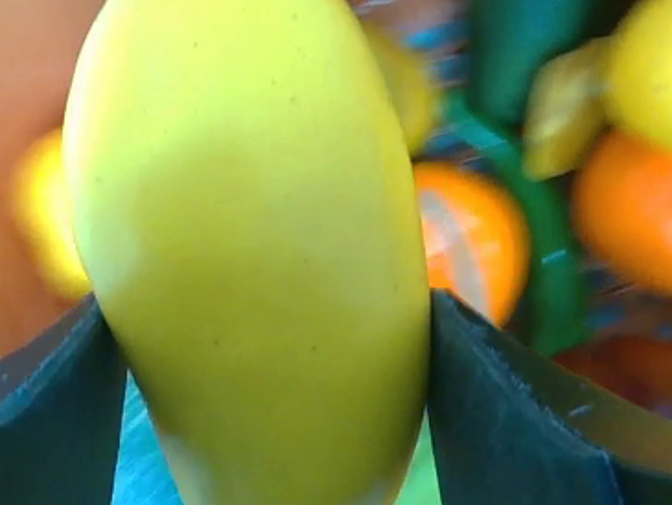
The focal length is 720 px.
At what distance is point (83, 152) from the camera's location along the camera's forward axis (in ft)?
0.383

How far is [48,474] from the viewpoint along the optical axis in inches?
3.67

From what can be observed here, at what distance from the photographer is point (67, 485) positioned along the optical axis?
4.01 inches

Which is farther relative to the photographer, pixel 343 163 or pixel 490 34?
pixel 490 34

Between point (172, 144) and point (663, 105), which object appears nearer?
point (172, 144)

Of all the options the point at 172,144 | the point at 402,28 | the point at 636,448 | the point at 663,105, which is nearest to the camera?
the point at 636,448

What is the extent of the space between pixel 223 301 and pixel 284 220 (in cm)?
1.7

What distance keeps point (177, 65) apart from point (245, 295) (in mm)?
39

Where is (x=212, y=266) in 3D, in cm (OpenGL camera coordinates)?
(-2.0, -0.2, -11.7)

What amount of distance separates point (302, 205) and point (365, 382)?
34 mm

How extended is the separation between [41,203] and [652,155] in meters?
0.233

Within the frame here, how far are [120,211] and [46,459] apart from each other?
0.137 ft

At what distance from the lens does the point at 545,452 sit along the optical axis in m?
0.083

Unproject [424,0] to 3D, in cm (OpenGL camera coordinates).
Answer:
(3.7, 10.6, -30.8)

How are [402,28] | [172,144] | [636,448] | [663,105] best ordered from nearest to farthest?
1. [636,448]
2. [172,144]
3. [663,105]
4. [402,28]

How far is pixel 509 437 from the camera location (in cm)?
9.5

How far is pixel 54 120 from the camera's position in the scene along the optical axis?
281 millimetres

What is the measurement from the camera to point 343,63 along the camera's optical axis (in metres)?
0.123

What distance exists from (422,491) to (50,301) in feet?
0.581

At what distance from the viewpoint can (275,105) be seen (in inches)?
4.53

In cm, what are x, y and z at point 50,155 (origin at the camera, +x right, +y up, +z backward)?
(-11.5, 3.9, -28.3)

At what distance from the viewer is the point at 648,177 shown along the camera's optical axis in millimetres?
272

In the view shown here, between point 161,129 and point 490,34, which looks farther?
point 490,34
